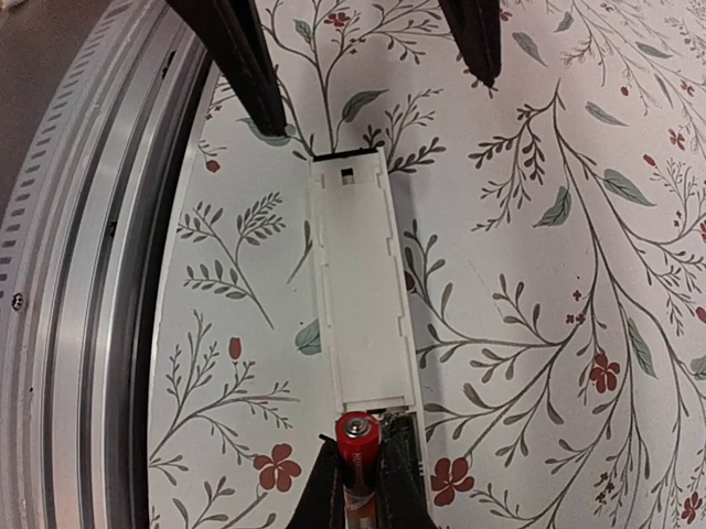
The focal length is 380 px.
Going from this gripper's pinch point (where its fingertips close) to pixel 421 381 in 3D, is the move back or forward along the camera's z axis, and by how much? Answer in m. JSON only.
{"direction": "forward", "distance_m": 0.036}

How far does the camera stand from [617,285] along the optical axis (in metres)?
0.13

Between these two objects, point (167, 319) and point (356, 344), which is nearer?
point (356, 344)

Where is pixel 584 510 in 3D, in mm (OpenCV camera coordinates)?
(89, 97, 105)

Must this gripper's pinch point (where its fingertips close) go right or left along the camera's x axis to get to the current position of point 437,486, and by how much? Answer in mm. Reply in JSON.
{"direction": "right", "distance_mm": 28}

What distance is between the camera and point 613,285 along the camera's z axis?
0.435 feet

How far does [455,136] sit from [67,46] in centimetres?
34.7

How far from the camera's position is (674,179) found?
0.14 m

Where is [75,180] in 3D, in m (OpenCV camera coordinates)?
(-0.164, -0.048, 0.176)

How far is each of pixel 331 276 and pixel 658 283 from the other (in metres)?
0.14

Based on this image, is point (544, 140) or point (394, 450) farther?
point (544, 140)

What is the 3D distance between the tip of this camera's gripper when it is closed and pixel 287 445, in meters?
0.04

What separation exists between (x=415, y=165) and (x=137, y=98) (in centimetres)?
17.6

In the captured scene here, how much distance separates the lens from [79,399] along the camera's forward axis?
0.14 meters

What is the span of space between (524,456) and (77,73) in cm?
36.9

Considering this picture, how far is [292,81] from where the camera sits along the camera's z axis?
0.18 m

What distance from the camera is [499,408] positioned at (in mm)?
123

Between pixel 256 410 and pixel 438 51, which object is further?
pixel 438 51

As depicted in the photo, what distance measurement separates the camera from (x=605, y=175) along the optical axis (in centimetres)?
14.9

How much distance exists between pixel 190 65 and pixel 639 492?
1.063ft

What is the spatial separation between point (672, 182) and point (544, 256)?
0.319 ft

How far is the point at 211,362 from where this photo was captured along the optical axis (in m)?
0.14

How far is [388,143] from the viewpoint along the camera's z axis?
163 millimetres

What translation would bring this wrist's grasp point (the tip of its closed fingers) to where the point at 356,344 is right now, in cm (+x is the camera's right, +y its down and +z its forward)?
(-0.1, -2.6, 2.4)

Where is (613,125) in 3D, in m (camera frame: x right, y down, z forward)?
(0.137, -0.073, 0.158)

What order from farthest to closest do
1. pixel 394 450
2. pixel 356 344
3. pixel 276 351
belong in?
pixel 276 351 > pixel 356 344 > pixel 394 450

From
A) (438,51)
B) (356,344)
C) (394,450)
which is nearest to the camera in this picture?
(394,450)
